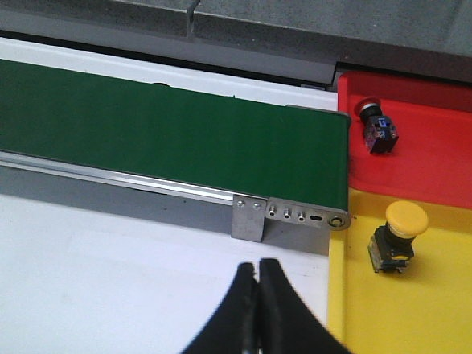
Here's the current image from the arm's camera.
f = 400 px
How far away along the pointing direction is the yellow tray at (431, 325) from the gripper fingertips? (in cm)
approximately 20.4 centimetres

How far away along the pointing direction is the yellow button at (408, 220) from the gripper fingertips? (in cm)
approximately 22.5 centimetres

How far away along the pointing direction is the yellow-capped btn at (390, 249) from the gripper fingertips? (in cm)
approximately 23.6 centimetres

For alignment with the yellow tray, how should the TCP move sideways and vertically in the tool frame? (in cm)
15.9 centimetres right / 18.2 centimetres down

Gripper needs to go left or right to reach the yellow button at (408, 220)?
right

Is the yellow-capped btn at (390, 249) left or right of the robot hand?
right

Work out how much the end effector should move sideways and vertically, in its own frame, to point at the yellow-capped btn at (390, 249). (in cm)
12.4 centimetres right / 12.0 centimetres down

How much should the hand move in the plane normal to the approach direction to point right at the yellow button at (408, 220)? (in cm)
13.2 centimetres right / 8.5 centimetres down

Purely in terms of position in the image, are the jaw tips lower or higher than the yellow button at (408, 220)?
lower

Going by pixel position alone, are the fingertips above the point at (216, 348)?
yes

